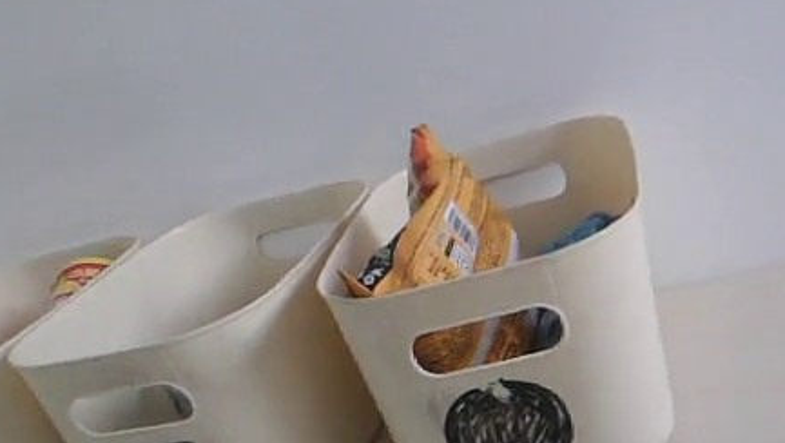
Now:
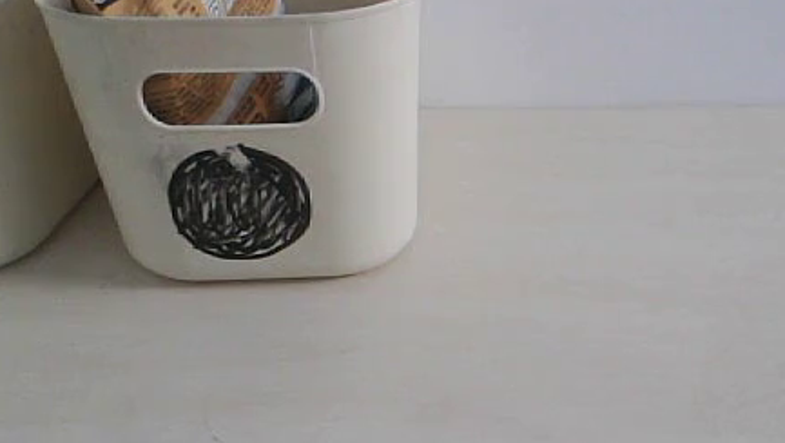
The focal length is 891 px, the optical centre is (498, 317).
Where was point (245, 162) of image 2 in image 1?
[507, 393]
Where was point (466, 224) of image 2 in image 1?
[725, 406]
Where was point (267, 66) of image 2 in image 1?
[513, 307]
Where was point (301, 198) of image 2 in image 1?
[561, 416]
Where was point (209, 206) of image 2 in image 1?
[481, 438]
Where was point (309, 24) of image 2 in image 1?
[543, 263]
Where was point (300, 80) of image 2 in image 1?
[542, 309]
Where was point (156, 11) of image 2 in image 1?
[416, 280]
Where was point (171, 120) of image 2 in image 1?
[439, 369]
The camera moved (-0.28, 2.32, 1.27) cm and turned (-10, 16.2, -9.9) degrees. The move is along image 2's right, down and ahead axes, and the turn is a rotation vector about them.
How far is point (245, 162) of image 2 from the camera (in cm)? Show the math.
Same point in image 1: (507, 393)
Lens distortion: small
Without the rotation = (507, 393) rotated by (10, -16.2, 9.9) degrees = (249, 215)
Parallax in y = 215 − 162 = 53 px
Pixels from centre = 215 − 317 = -102 px
Depth = (focal length × move down − pixels from centre × move ahead) / parallax = (891 × 2.32 − (-102) × 1.27) / 53 = (2067.12 − (-129.54)) / 53 = 2196.66 / 53 = 41.4 cm
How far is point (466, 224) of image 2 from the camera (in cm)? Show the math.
Same point in image 1: (725, 406)
Lens distortion: small
Without the rotation = (725, 406) rotated by (10, -16.2, 9.9) degrees = (464, 265)
Parallax in y = 265 − 224 = 41 px
Pixels from centre = 265 − 317 = -52 px
Depth = (focal length × move down − pixels from centre × move ahead) / parallax = (891 × 2.32 − (-52) × 1.27) / 41 = (2067.12 − (-66.04)) / 41 = 2133.16 / 41 = 52.0 cm
